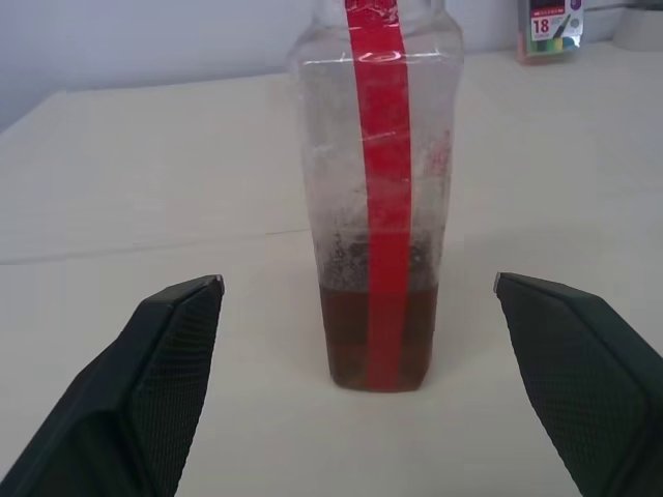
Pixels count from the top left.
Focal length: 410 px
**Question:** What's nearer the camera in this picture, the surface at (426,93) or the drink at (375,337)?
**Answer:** The surface at (426,93).

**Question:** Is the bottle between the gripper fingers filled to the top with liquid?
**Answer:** No, only the lower part of the bottle holds liquid.

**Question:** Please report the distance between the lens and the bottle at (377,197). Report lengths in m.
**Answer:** 0.13 m.

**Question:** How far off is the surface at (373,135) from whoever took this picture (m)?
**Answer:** 0.12 m.

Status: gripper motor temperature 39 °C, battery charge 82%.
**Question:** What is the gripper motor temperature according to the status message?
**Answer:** 39 °C

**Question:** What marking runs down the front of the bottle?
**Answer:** A red vertical stripe runs down the front of the bottle.

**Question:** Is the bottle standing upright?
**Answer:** Yes, it is upright.

